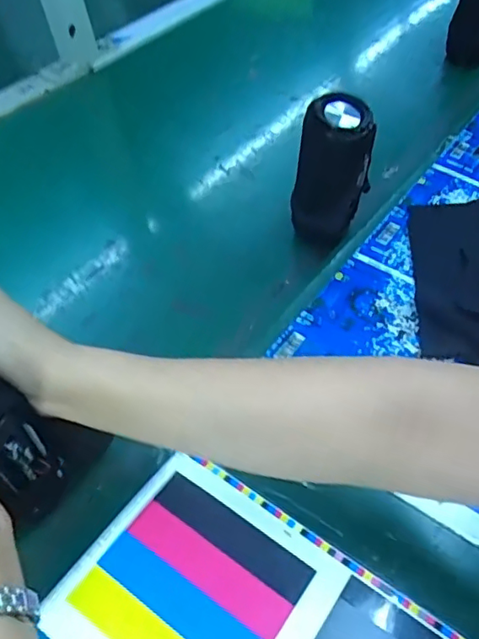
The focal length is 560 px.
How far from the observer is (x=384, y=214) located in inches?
23.24

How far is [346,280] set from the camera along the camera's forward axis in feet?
1.76

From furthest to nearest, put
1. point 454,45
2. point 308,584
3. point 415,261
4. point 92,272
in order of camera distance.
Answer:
point 454,45, point 92,272, point 415,261, point 308,584

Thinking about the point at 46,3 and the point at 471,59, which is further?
the point at 471,59

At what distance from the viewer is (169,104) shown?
2.681 ft

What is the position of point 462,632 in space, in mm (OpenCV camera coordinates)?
(143, 200, 348)

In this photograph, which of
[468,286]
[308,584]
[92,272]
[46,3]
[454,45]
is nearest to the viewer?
[308,584]

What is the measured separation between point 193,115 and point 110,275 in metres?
0.35

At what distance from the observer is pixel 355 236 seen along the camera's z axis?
571 millimetres

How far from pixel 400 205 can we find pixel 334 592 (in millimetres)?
396

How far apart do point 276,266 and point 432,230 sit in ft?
0.54

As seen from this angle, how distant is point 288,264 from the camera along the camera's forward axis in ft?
1.92

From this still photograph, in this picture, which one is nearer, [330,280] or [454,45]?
[330,280]

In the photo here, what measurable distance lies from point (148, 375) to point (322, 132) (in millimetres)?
269

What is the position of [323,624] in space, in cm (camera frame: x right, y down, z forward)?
(5.4, 19.5, 35.9)

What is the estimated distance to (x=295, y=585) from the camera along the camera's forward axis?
37.5cm

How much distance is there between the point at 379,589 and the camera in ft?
1.21

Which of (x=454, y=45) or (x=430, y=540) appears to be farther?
(x=454, y=45)

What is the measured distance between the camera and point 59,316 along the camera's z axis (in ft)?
1.80

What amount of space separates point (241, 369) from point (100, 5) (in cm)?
123.8

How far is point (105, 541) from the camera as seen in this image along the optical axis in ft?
1.33

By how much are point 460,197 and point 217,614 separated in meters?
0.47

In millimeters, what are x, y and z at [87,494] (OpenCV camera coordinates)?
(-112, 130, 435)
